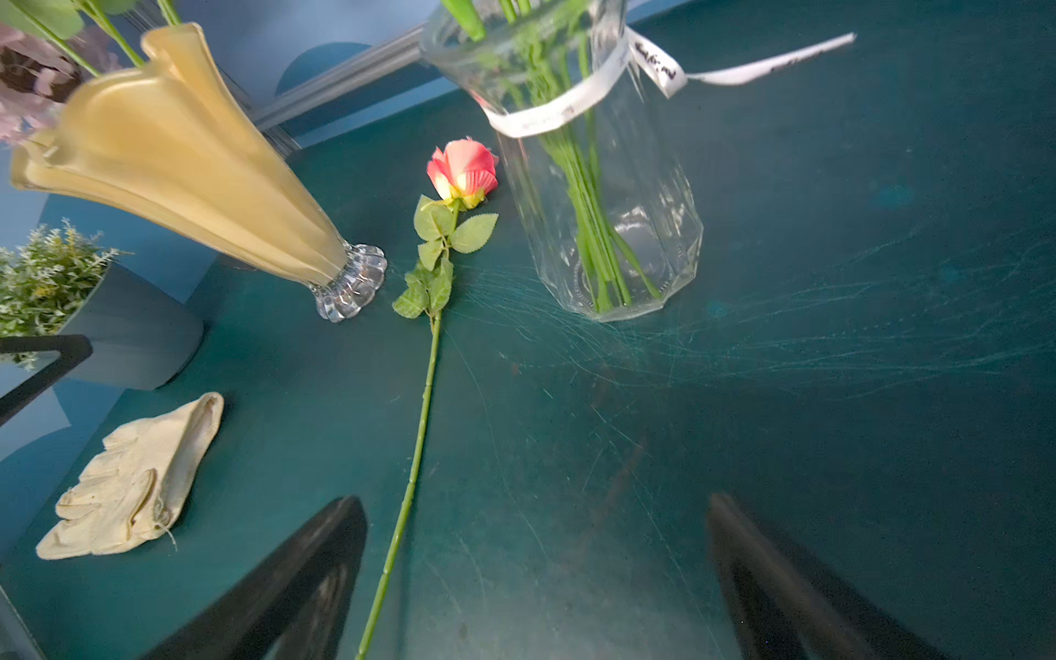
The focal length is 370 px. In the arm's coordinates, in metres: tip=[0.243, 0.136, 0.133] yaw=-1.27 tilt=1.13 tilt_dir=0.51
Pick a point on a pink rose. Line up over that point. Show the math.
Pink rose: pixel (460, 168)
Where the gripper would land: (631, 561)
Gap right in the image ≈ -0.111 m
Gap up in the image ≈ 0.308 m
Image right, in the arm's axes = (cos(yaw), sin(yaw)) = (cos(-1.27), sin(-1.27)) = (0.296, -0.955)
Image up, in the arm's axes = (-sin(yaw), cos(yaw)) = (0.955, 0.296)
Move = gap right × image right + gap up × image up = -0.111 × (0.296, -0.955) + 0.308 × (0.955, 0.296) = (0.261, 0.197) m
Goal = tip + move = (0.243, 0.136) + (0.261, 0.197) = (0.504, 0.333) m
Length of the move = √(0.261² + 0.197²) = 0.327 m
Lined up before the move (within 0.02 m)? 0.327 ≥ 0.02, so no
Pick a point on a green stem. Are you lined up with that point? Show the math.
Green stem: pixel (434, 319)
Where the gripper would land: (631, 561)
Gap right in the image ≈ -0.145 m
Gap up in the image ≈ 0.173 m
Image right, in the arm's axes = (cos(yaw), sin(yaw)) = (cos(-1.27), sin(-1.27)) = (0.296, -0.955)
Image up, in the arm's axes = (-sin(yaw), cos(yaw)) = (0.955, 0.296)
Move = gap right × image right + gap up × image up = -0.145 × (0.296, -0.955) + 0.173 × (0.955, 0.296) = (0.122, 0.190) m
Goal = tip + move = (0.243, 0.136) + (0.122, 0.190) = (0.365, 0.326) m
Length of the move = √(0.122² + 0.190²) = 0.226 m
Lined up (within 0.02 m)? 0.226 ≥ 0.02, so no
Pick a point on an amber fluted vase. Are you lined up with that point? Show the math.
Amber fluted vase: pixel (155, 147)
Where the gripper would land: (631, 561)
Gap right in the image ≈ -0.243 m
Gap up in the image ≈ 0.210 m
Image right, in the arm's axes = (cos(yaw), sin(yaw)) = (cos(-1.27), sin(-1.27)) = (0.296, -0.955)
Image up, in the arm's axes = (-sin(yaw), cos(yaw)) = (0.955, 0.296)
Move = gap right × image right + gap up × image up = -0.243 × (0.296, -0.955) + 0.210 × (0.955, 0.296) = (0.129, 0.294) m
Goal = tip + move = (0.243, 0.136) + (0.129, 0.294) = (0.372, 0.430) m
Length of the move = √(0.129² + 0.294²) = 0.321 m
Lined up (within 0.02 m)? 0.321 ≥ 0.02, so no
